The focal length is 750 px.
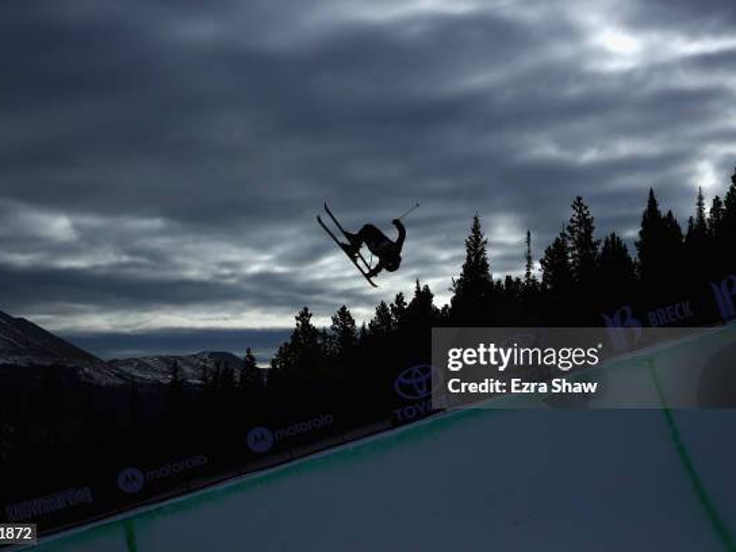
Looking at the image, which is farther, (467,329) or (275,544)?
(467,329)

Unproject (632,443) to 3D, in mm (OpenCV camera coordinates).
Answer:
(2909, 1839, 8285)

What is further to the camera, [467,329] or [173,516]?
[467,329]

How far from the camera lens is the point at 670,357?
9.49 m

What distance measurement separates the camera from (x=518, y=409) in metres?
8.82

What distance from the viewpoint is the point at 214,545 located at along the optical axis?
7934 mm

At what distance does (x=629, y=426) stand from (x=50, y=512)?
24.1m

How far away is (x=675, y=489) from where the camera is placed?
7.76 metres

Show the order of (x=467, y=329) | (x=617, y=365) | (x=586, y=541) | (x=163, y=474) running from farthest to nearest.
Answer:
1. (x=467, y=329)
2. (x=163, y=474)
3. (x=617, y=365)
4. (x=586, y=541)

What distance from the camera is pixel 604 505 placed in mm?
7684

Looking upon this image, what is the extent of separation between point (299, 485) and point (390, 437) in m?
1.16

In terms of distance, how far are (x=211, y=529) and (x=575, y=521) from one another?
381 cm

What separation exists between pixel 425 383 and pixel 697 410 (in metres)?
27.4

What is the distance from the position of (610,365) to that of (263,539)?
474cm

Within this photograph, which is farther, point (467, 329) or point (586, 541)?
point (467, 329)

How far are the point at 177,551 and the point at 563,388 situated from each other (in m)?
4.91

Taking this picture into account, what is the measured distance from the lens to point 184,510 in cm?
810

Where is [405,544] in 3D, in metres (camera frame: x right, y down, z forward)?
(0.38, 2.75, 7.68)

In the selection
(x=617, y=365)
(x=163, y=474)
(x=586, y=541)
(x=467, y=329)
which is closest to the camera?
(x=586, y=541)

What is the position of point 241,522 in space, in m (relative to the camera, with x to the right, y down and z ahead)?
(-1.37, 2.67, 8.09)

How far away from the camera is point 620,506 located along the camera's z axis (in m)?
7.64

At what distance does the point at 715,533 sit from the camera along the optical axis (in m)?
7.30

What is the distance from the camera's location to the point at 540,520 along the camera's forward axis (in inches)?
301
